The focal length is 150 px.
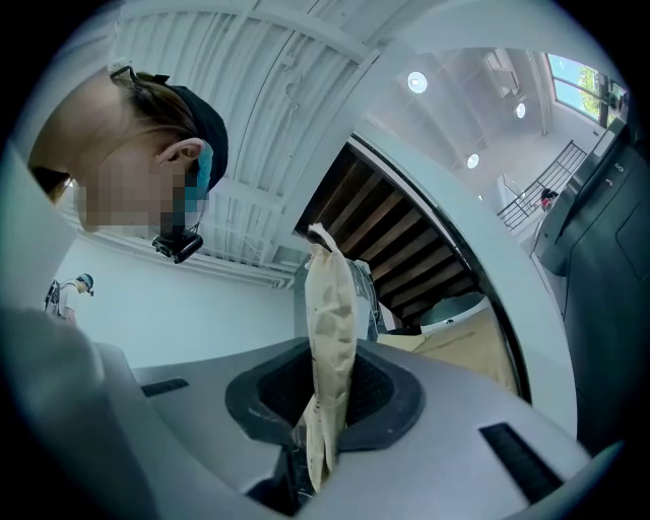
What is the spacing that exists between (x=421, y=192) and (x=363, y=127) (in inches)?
46.50

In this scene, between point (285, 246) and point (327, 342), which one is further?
point (285, 246)

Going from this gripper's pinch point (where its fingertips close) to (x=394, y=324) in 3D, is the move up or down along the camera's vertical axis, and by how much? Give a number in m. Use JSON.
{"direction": "down", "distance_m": 0.971}

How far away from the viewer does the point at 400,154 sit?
21.98 inches

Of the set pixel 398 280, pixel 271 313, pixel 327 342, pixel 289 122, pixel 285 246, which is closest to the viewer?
pixel 327 342

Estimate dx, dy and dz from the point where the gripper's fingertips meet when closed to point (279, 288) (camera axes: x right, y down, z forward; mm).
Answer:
(-935, 497, 2859)

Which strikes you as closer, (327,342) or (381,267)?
(327,342)

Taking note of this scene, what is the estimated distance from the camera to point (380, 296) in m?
2.210

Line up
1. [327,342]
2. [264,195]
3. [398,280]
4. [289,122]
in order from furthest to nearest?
[398,280] > [264,195] > [289,122] > [327,342]

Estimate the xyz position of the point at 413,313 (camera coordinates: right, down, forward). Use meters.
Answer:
(1.338, 0.800, 2.120)

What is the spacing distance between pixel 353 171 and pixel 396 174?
68.9 cm

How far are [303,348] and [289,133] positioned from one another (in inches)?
69.39

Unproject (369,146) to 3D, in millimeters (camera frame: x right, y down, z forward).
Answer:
(521, -1419, 1605)

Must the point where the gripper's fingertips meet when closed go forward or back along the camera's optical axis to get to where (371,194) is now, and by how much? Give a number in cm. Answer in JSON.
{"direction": "forward", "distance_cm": 138.7}

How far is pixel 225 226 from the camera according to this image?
184.4 cm

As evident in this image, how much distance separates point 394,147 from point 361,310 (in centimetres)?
99.2

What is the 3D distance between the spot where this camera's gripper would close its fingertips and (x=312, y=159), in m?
1.539

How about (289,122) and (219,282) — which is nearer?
(289,122)

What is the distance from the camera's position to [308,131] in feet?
4.025

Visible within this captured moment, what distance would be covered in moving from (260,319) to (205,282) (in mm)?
1140

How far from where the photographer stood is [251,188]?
161.6 cm

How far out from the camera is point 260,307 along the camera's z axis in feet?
8.339

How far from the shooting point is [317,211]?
1.881 m

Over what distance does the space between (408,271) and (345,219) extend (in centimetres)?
106.6

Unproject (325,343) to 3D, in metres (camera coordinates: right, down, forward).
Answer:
(-0.001, 0.047, 0.082)

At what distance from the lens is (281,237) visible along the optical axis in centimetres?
203.5

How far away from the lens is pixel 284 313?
2731 millimetres
